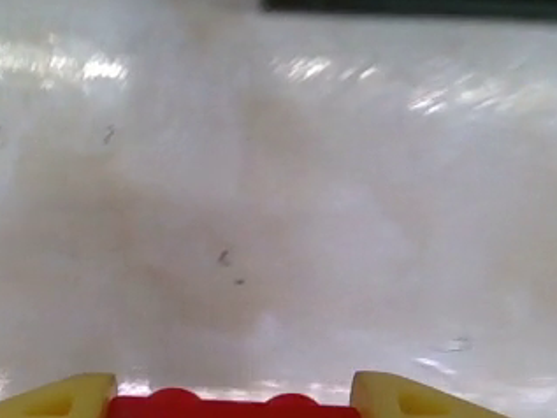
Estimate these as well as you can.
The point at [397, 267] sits 6.3 inches from the camera.
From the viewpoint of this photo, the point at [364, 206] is 6.1 inches away.
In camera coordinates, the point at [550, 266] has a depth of 6.5 inches.
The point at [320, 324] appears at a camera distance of 6.3 inches.
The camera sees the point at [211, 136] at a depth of 5.8 inches.
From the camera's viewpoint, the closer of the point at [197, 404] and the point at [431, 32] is the point at [197, 404].
